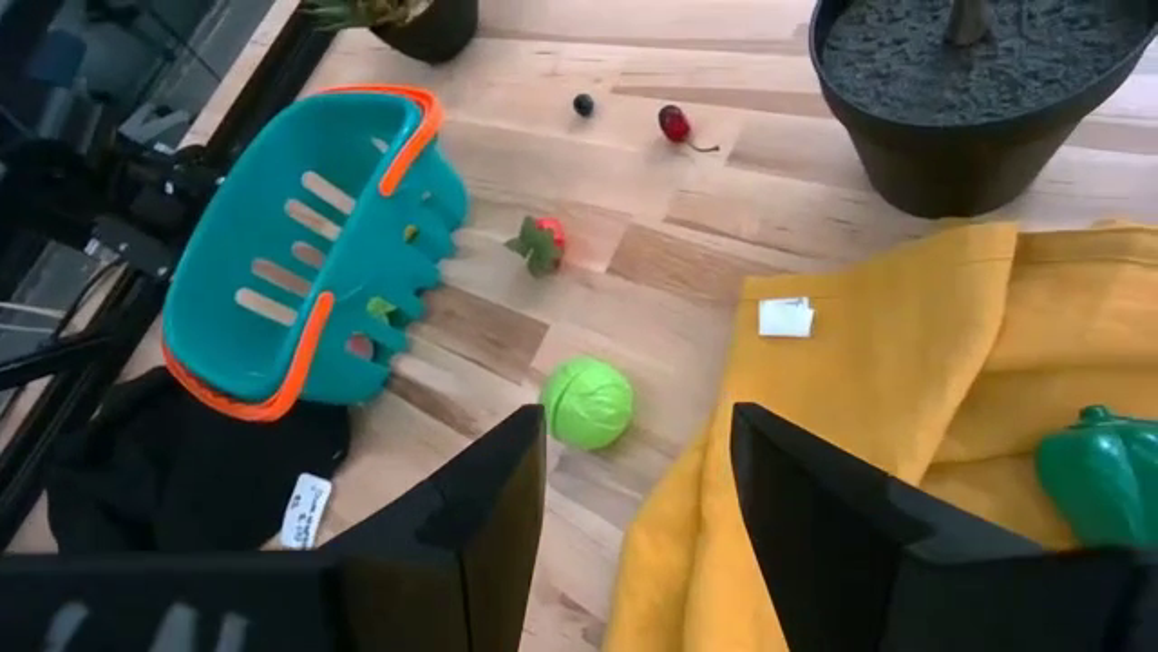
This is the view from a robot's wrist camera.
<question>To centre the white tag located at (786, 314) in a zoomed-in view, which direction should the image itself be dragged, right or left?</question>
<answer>Left.</answer>
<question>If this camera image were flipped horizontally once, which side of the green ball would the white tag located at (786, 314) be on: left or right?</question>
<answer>Left.</answer>
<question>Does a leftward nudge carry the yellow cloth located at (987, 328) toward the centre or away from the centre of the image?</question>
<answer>Toward the centre.</answer>
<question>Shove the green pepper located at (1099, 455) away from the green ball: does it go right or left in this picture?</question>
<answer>Right.</answer>
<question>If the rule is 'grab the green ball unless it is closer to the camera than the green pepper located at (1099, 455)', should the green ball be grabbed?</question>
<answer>Yes.</answer>
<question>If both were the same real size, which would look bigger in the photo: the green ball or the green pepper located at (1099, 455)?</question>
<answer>The green pepper.</answer>
